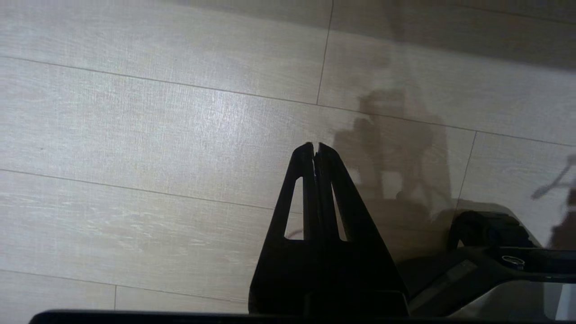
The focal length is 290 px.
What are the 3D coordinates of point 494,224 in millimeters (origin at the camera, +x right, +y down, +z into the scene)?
(312, 91, 442)

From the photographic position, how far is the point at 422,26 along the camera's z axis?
483 mm

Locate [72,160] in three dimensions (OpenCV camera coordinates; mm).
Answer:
(-390, -7, 522)

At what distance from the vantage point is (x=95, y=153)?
0.520m

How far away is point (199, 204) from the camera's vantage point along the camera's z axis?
1.753 feet

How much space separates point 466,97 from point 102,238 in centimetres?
70.7

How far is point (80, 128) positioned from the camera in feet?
1.680

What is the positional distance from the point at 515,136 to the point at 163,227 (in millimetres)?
657

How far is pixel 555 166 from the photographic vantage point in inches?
20.67

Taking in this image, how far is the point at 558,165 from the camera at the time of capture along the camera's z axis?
525 millimetres

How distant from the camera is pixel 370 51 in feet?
1.610

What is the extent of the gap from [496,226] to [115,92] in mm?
651

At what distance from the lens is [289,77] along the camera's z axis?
1.633 ft

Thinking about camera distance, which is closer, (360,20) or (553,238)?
(360,20)

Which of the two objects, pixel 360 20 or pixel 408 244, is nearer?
pixel 360 20

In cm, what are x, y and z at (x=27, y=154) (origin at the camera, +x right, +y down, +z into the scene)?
(-47.1, -1.8, 52.1)

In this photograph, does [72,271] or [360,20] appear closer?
[360,20]

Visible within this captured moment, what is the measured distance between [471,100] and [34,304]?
90.4 cm

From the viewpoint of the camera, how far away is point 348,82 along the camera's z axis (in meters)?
0.500

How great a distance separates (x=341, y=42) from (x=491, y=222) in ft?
1.218

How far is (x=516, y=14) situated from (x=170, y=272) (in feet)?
2.484
